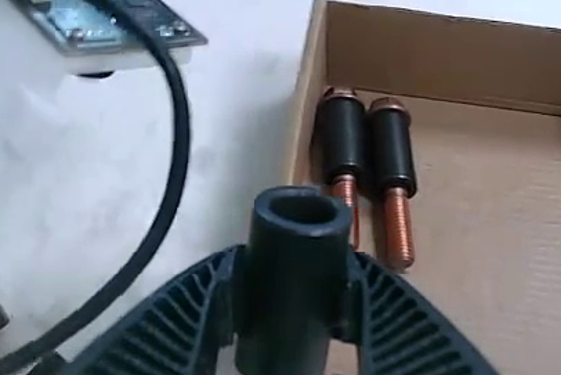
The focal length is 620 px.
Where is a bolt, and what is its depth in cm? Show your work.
Pixel: (395, 180)
Endpoints: (375, 186), (416, 181)
Apparent span = √((416 - 375)² + (186 - 181)²) = 41 px
Real span ≈ 1.6 cm
Depth = focal length · real span / apparent span = 620 · 1.6 / 41 = 24.2 cm
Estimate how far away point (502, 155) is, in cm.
27.3
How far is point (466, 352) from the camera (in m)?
0.096
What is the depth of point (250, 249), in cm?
12.2
